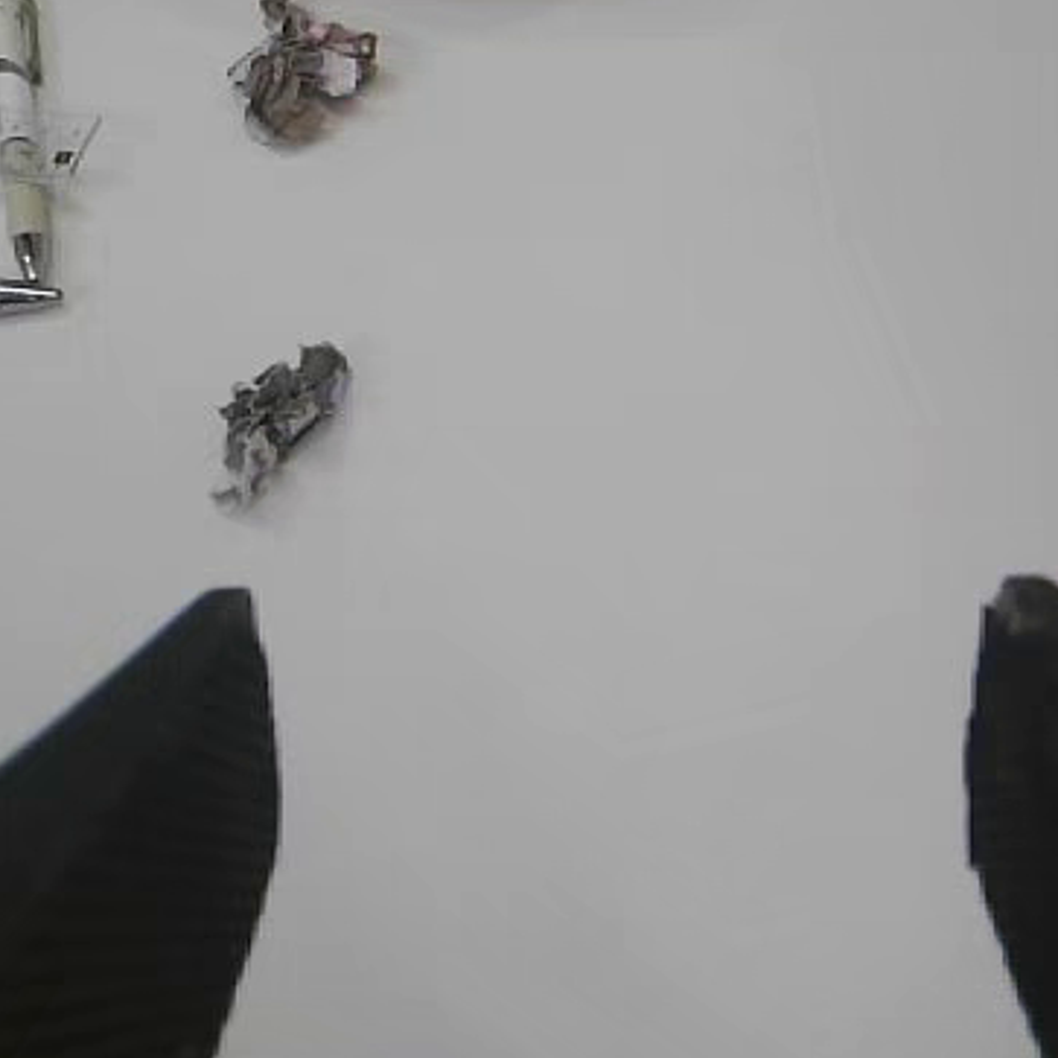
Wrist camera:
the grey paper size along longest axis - 4.7 centimeters
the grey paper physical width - 2.4 centimeters
